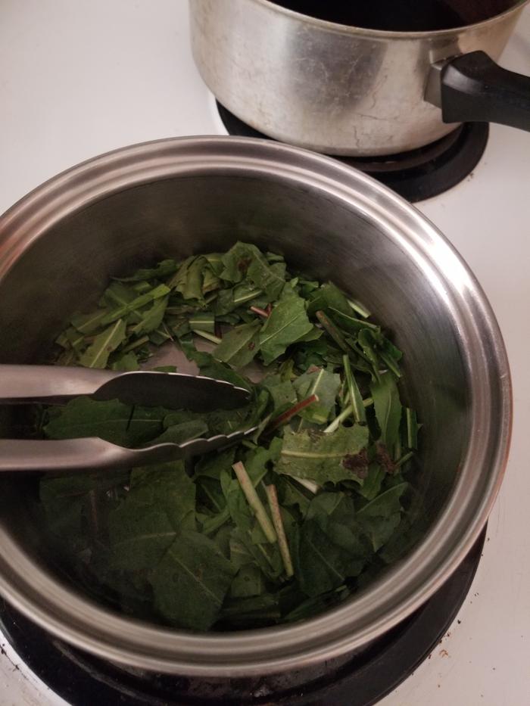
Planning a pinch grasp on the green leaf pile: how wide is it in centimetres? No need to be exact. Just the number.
18
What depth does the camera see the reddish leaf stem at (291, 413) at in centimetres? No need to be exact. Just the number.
39
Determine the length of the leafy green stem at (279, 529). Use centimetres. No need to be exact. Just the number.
4
